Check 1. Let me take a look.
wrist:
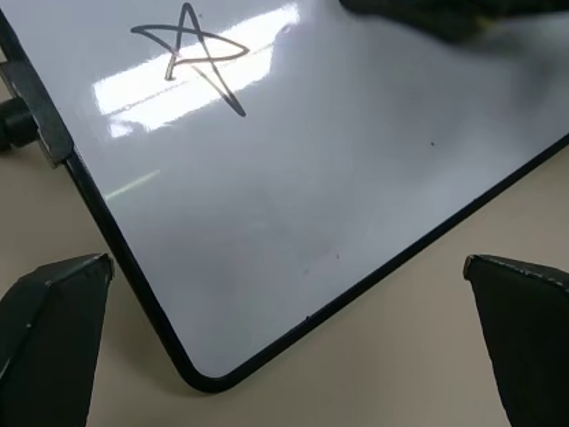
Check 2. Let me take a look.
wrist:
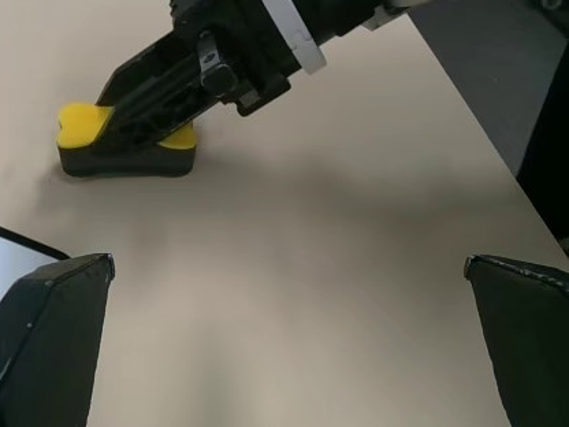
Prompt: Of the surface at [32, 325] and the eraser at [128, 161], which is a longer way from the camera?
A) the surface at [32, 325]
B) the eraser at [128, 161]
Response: B) the eraser at [128, 161]

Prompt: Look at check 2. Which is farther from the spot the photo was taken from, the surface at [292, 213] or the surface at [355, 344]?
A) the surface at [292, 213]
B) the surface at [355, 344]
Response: A) the surface at [292, 213]

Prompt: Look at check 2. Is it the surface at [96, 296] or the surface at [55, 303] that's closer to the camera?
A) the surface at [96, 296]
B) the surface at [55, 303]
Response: B) the surface at [55, 303]

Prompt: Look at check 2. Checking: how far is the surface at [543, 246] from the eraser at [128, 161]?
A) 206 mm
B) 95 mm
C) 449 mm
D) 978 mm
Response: A) 206 mm

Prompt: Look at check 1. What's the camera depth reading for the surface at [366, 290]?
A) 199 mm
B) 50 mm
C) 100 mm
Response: A) 199 mm

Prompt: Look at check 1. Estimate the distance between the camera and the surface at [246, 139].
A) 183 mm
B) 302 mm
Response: A) 183 mm

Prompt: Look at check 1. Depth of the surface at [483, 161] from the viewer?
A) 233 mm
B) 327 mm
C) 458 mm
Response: A) 233 mm

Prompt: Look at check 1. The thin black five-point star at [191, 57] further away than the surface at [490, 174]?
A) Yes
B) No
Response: B) No

